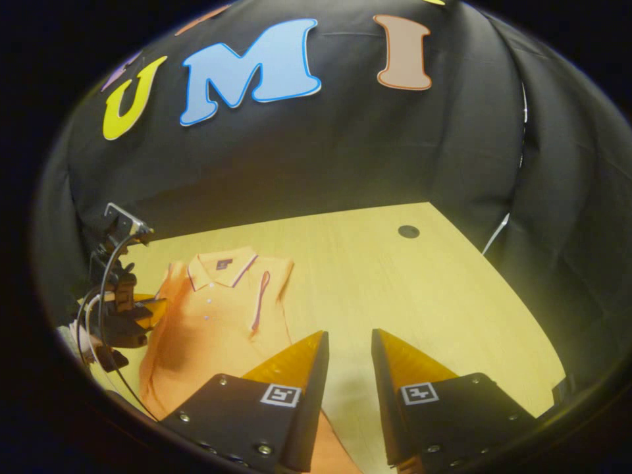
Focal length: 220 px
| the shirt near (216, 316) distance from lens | 34.4 centimetres |
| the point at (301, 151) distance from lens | 49.3 centimetres |
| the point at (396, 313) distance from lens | 30.9 centimetres |
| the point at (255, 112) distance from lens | 41.1 centimetres |
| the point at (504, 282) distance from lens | 29.5 centimetres |
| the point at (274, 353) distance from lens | 27.2 centimetres |
